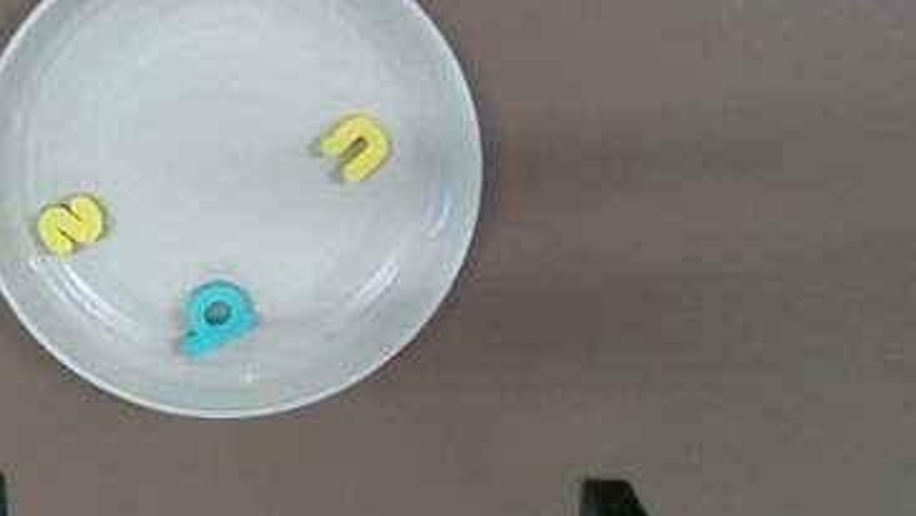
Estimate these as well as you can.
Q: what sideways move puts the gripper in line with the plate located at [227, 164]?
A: Roughly 4.3 centimeters left.
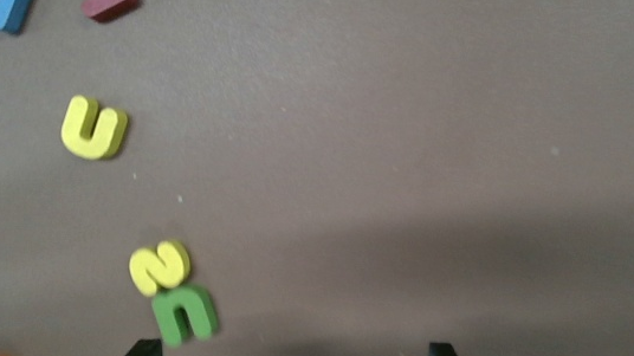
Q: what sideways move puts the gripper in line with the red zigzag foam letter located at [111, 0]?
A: Roughly 8.0 centimeters left.
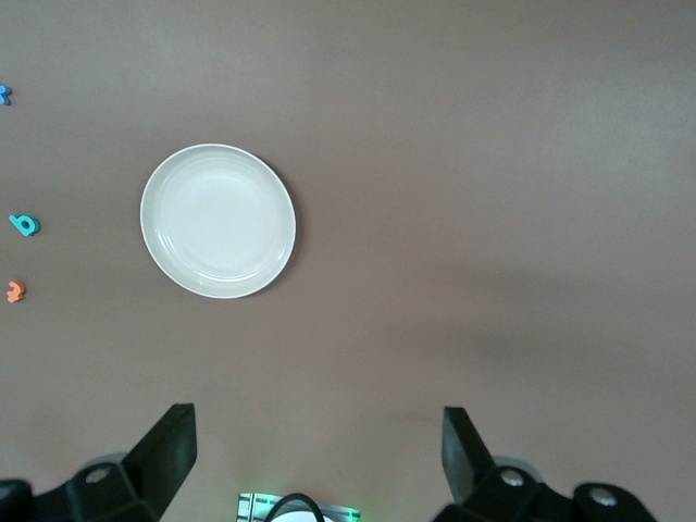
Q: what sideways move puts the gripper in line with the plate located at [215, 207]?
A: Roughly 16.1 centimeters left.
